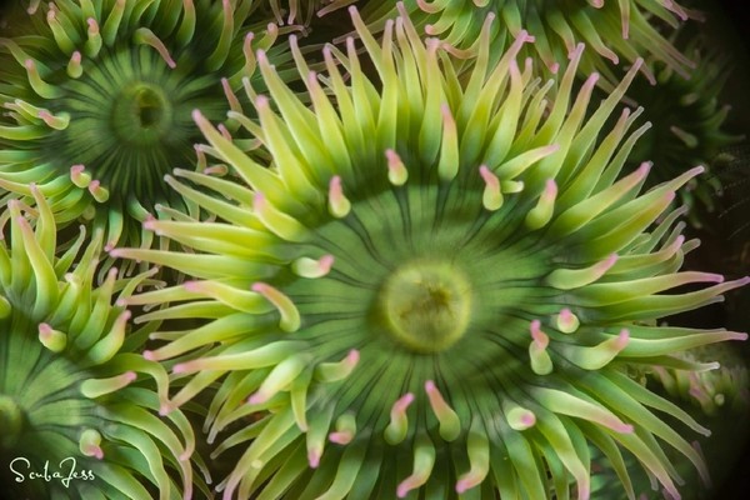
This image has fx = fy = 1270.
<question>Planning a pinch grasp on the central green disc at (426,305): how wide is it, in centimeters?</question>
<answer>A gripper closing on the central green disc at (426,305) needs an opening of about 2.2 cm.</answer>
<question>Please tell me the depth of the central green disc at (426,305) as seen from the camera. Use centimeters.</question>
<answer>Along the camera's viewing axis, the central green disc at (426,305) is 31.6 cm out.</answer>
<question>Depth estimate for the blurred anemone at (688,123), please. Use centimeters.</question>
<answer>The blurred anemone at (688,123) sits 36.2 cm from the camera.</answer>
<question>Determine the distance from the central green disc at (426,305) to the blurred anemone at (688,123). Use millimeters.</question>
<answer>The 3D distance between the central green disc at (426,305) and the blurred anemone at (688,123) comes to 102 mm.</answer>
